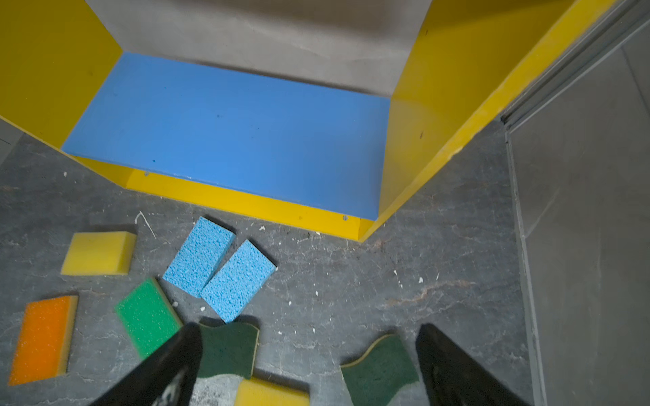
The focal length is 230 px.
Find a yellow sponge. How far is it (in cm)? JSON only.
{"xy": [100, 252], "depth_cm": 41.1}
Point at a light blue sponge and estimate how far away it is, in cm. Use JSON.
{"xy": [235, 284], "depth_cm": 40.9}
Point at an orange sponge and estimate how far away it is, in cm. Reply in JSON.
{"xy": [48, 322], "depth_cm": 38.3}
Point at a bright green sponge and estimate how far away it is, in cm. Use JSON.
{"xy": [147, 316], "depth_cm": 38.6}
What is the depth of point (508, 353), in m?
0.38
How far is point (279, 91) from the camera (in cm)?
38.8
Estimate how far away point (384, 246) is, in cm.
44.5
